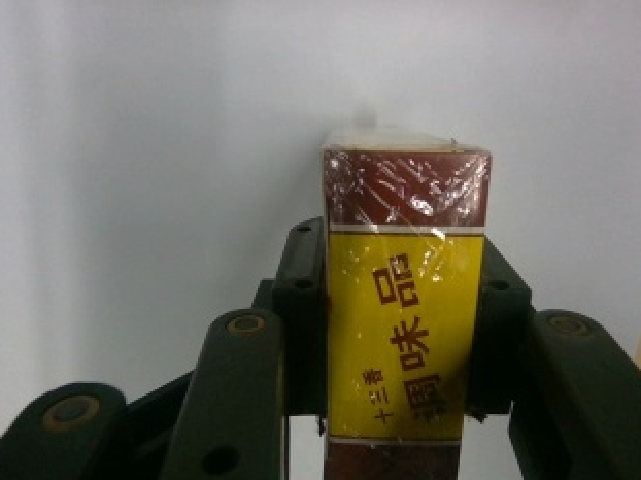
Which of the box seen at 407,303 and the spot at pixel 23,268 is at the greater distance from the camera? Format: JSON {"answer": "spot at pixel 23,268"}
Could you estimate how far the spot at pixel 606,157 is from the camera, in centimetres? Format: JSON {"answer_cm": 19.5}
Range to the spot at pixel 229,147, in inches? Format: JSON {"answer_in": 7.8}
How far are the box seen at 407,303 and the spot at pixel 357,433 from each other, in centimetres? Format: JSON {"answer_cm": 2.3}
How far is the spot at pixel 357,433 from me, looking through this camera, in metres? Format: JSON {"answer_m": 0.070}
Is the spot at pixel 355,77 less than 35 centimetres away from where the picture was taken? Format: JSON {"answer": true}
